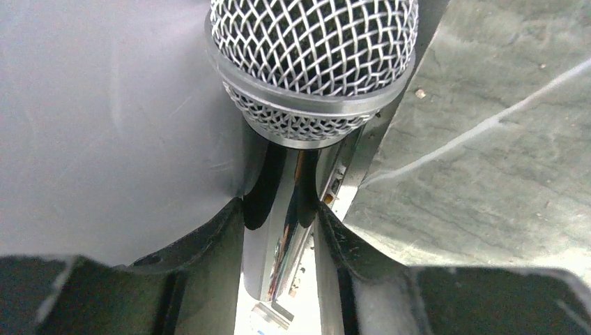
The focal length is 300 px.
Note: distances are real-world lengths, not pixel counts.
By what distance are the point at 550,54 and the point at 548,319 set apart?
0.192 ft

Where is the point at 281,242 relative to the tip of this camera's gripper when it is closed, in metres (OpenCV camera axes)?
(0.000, 0.016, -0.011)

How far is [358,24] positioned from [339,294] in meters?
0.063

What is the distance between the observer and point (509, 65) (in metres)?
0.068

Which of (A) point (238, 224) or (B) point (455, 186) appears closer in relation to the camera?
(B) point (455, 186)

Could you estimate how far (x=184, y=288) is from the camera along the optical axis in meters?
0.063

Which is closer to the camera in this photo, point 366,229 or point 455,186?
point 455,186

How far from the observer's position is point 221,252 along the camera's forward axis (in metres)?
0.094

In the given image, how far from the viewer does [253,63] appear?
0.074 m

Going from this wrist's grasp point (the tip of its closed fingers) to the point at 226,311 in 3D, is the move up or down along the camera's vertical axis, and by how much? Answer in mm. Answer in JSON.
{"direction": "down", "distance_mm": 31}

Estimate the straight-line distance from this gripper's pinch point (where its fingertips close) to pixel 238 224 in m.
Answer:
0.035

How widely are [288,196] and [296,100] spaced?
5.1cm

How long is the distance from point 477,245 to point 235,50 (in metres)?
0.104

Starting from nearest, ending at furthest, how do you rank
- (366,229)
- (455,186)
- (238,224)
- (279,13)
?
(279,13) < (455,186) < (238,224) < (366,229)

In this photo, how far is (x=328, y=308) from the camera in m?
0.099

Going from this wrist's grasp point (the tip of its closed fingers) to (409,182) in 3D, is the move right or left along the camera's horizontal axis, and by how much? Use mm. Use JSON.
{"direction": "right", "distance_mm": 47}

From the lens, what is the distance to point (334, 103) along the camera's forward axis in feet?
0.244

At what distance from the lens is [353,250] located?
0.277 feet

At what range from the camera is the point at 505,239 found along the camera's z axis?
0.099m

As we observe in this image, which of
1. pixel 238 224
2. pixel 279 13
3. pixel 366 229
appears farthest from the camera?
pixel 366 229

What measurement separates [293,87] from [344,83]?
13mm

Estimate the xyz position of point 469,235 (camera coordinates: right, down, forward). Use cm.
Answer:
(6.2, 2.4, 10.7)

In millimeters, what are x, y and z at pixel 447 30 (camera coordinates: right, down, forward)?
(36, -33, 71)

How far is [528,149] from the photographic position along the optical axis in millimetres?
77

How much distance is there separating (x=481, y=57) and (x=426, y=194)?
50 mm

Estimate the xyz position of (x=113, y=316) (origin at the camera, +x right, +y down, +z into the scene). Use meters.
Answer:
(-0.027, 0.022, 0.044)

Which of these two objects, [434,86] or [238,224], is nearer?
[434,86]
